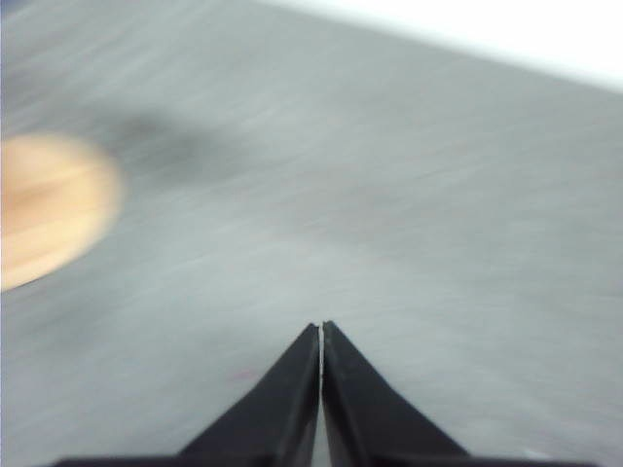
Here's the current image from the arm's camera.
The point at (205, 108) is 0 millimetres above the table.
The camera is 280 millimetres above the table.
